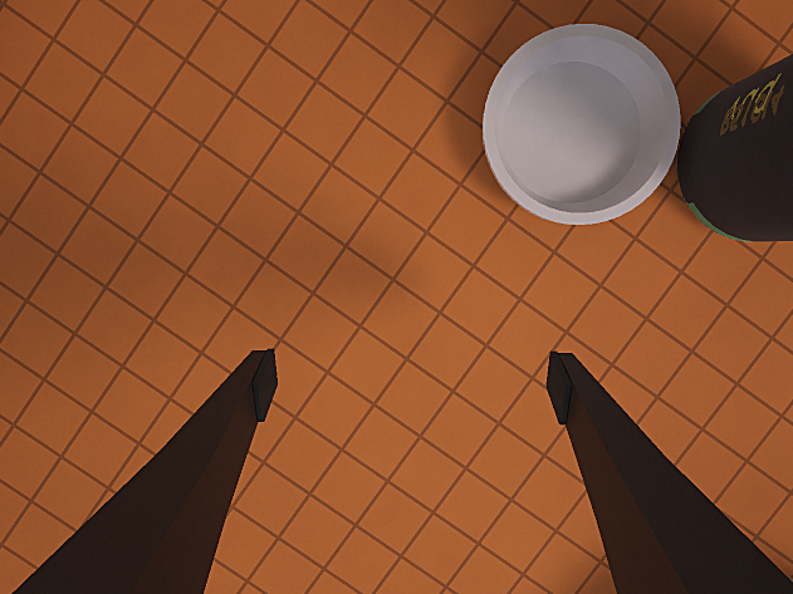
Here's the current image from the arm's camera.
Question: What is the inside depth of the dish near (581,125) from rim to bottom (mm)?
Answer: 12

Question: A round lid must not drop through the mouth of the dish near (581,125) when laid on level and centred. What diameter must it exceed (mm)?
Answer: 55

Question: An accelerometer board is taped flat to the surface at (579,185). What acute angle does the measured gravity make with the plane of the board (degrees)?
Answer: 90

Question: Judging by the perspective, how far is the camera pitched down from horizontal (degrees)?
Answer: 86

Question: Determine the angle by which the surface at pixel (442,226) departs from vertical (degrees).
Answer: 90

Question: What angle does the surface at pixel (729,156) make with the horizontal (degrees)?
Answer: 90

